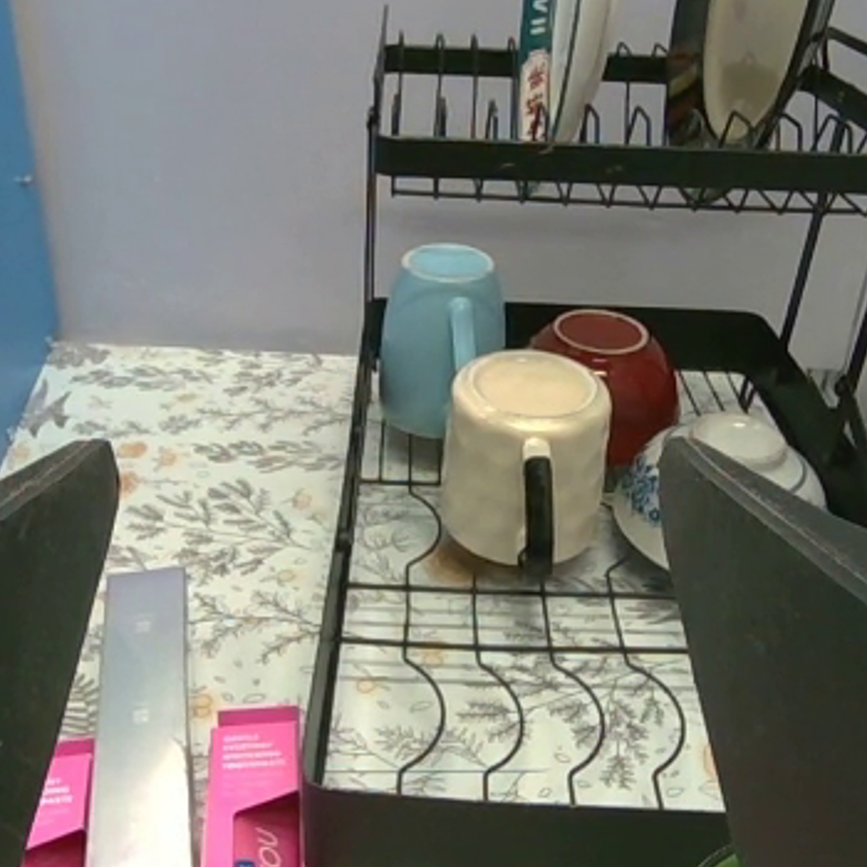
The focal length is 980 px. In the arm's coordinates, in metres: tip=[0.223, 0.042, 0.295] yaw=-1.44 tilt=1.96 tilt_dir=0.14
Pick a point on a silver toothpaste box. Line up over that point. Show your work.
Silver toothpaste box: at (139, 791)
Spot straight below the gripper: below the picture
Gap right in the picture ~ -0.093 m
Gap up in the picture ~ 0.125 m
Picture right, in the arm's axes = (cos(yaw), sin(yaw)) = (cos(-1.44), sin(-1.44)) = (0.130, -0.991)
Picture up, in the arm's axes = (-sin(yaw), cos(yaw)) = (0.991, 0.130)
Move = gap right * picture right + gap up * picture up = -0.093 * (0.130, -0.991) + 0.125 * (0.991, 0.130) = (0.112, 0.108) m
Goal = tip + move = (0.223, 0.042) + (0.112, 0.108) = (0.335, 0.150) m
Distance to move = sqrt(0.112**2 + 0.108**2) = 0.156 m
Already lined up (within 0.02 m)? 0.156 >= 0.02, so no
